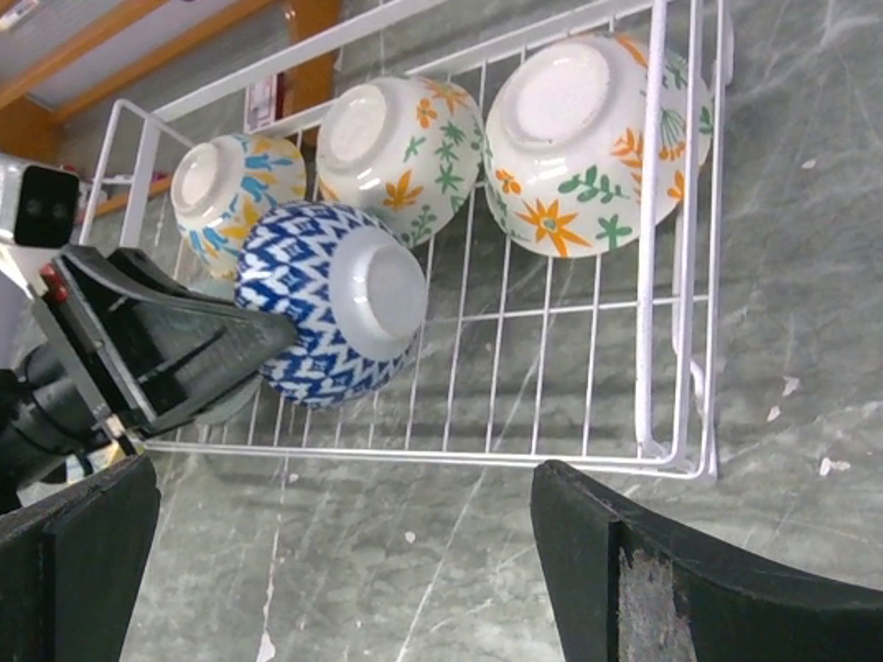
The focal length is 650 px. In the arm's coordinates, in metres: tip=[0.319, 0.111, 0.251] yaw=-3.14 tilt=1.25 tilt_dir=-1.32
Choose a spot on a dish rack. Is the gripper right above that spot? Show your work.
Dish rack: at (554, 371)
Spot straight below the gripper: (642, 528)
Gap right in the picture ≈ -0.040 m
Gap up in the picture ≈ 0.093 m
Picture right, in the arm's axes = (cos(yaw), sin(yaw)) = (cos(-3.14), sin(-3.14)) = (-1.000, -0.002)
Picture up, in the arm's axes = (-sin(yaw), cos(yaw)) = (0.002, -1.000)
Move = gap right × picture right + gap up × picture up = -0.040 × (-1.000, -0.002) + 0.093 × (0.002, -1.000) = (0.040, -0.093) m
Goal = tip + move = (0.319, 0.111) + (0.040, -0.093) = (0.359, 0.018) m
Length of the move = √(0.040² + (-0.093)²) = 0.101 m
Lined up (within 0.02 m)? 0.101 ≥ 0.02, so no
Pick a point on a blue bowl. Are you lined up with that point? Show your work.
Blue bowl: at (323, 305)
Spot straight below the gripper: (642, 528)
Gap right in the picture ≈ -0.090 m
Gap up in the picture ≈ 0.095 m
Picture right, in the arm's axes = (cos(yaw), sin(yaw)) = (cos(-3.14), sin(-3.14)) = (-1.000, -0.002)
Picture up, in the arm's axes = (-sin(yaw), cos(yaw)) = (0.002, -1.000)
Move = gap right × picture right + gap up × picture up = -0.090 × (-1.000, -0.002) + 0.095 × (0.002, -1.000) = (0.090, -0.095) m
Goal = tip + move = (0.319, 0.111) + (0.090, -0.095) = (0.409, 0.016) m
Length of the move = √(0.090² + (-0.095)²) = 0.131 m
Lined up (within 0.02 m)? 0.131 ≥ 0.02, so no
